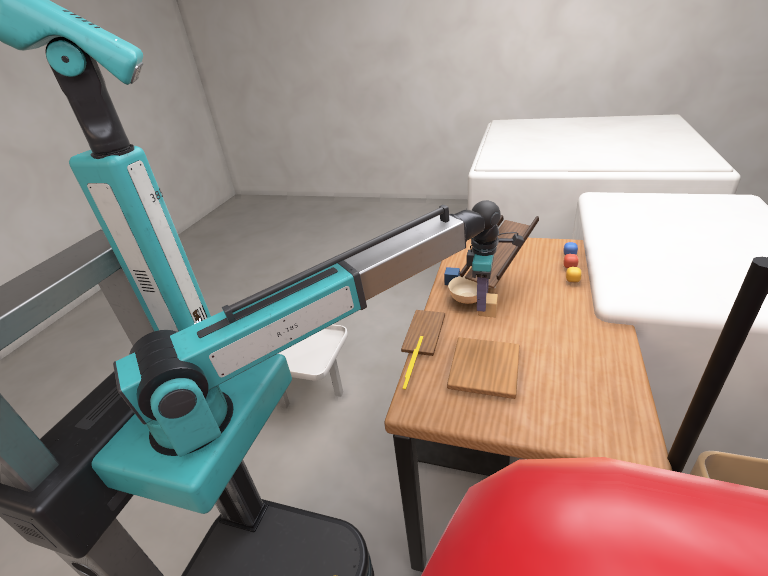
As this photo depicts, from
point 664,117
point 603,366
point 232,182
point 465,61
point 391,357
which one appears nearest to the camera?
point 603,366

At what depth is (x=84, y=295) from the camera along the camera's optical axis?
331.2 centimetres

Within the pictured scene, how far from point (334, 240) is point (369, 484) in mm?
2308

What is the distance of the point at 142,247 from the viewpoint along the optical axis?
81.5 centimetres

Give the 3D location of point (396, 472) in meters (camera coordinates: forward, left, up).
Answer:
(1.861, -0.054, -0.794)

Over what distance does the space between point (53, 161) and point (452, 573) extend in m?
3.834

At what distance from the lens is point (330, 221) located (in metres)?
4.073

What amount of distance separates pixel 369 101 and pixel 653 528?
420.7 cm

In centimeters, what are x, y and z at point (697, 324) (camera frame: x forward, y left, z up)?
(125.1, -90.7, -10.6)

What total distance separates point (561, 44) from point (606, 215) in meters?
2.173

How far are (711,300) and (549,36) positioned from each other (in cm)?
278.5

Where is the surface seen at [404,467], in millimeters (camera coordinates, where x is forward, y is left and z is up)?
(1189, -56, -494)

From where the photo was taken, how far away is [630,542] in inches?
4.18

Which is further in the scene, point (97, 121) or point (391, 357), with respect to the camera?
point (391, 357)

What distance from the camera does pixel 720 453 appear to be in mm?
869

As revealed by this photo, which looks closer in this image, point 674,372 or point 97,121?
point 97,121

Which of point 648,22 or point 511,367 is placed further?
point 648,22

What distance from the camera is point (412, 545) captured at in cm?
143.3

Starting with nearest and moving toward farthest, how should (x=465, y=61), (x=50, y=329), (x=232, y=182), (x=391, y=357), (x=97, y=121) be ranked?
(x=97, y=121), (x=391, y=357), (x=50, y=329), (x=465, y=61), (x=232, y=182)

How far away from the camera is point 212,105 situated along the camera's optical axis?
440.2 cm

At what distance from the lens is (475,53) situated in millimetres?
3473

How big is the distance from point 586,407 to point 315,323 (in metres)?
0.711

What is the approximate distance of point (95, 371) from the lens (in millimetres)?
2612
